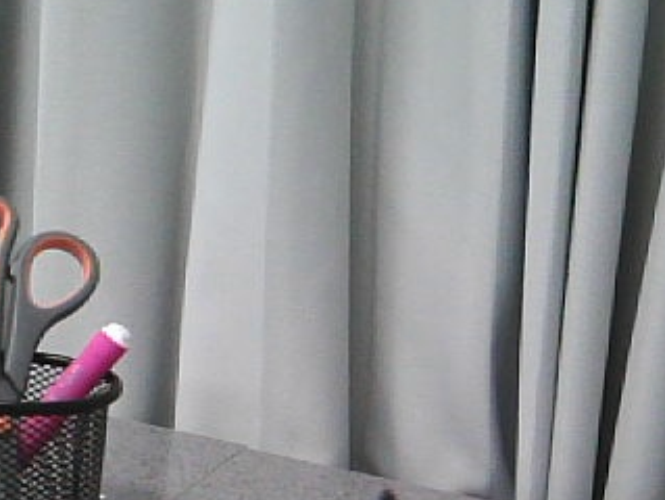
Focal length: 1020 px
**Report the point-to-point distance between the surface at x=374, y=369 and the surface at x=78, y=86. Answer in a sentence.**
My estimate is 282 mm.

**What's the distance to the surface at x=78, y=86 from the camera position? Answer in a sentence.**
It's roughly 711 mm from the lens.

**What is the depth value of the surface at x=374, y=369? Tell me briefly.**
721 mm.

